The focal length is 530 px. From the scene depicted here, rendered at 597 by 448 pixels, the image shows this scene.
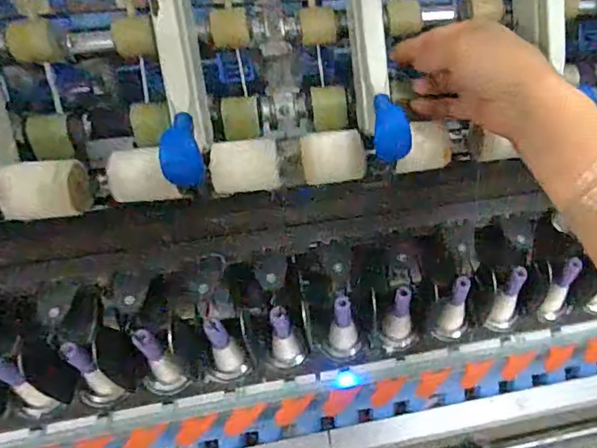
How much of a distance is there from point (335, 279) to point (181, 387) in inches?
9.01

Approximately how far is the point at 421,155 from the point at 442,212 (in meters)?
0.187

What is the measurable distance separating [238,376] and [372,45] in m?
0.446

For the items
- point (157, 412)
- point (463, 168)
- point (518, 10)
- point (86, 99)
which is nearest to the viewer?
point (518, 10)

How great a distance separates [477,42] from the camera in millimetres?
342

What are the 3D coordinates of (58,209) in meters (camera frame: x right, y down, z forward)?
(-0.168, -0.011, 0.418)

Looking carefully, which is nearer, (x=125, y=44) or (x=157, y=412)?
(x=125, y=44)

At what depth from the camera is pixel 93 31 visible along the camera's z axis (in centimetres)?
45.3

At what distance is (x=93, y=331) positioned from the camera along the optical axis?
598 millimetres

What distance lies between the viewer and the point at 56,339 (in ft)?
1.921

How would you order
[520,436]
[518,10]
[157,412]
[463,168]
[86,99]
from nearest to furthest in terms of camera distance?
[518,10] → [86,99] → [463,168] → [157,412] → [520,436]

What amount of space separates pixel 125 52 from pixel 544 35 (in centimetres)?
32.2

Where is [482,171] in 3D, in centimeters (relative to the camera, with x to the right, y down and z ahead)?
(20.9, -5.9, 56.9)

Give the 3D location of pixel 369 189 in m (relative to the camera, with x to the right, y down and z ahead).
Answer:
(0.083, -0.039, 0.593)

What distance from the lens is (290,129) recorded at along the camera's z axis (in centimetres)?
46.1

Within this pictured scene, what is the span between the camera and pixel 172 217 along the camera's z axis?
59.5cm

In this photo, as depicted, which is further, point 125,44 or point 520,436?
point 520,436

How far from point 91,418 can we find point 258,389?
0.189 m

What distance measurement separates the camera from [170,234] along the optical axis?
0.596 m

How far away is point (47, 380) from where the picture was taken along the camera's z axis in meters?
0.637

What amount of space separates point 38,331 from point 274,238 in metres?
0.250

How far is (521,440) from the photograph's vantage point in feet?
3.935

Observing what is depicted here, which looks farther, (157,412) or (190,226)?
(157,412)
